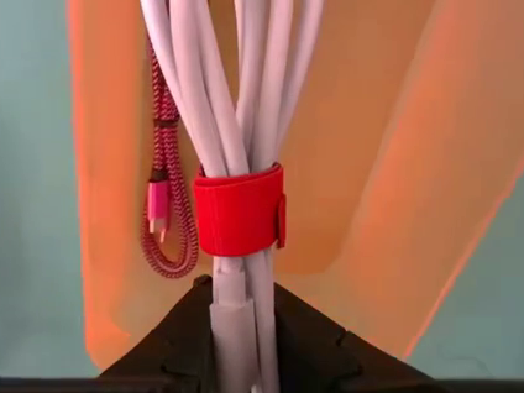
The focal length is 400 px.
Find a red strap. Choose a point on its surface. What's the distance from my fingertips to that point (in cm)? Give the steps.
Where the fingertips would meet: at (239, 295), depth ≈ 11.0 cm
Red strap: at (241, 202), depth ≈ 7.7 cm
Forward = object depth - fingertip depth = 7.7 - 11.0 = -3.3 cm
Right of the fingertips ≈ -0.3 cm
Down from the fingertips ≈ -2.4 cm
Straight-line distance = sqrt(forward^2 + right^2 + down^2) = sqrt((-3.3)^2 + (-0.3)^2 + (-2.4)^2) = 4.1 cm
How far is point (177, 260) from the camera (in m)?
0.214
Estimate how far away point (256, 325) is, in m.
0.082
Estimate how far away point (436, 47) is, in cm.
16.6
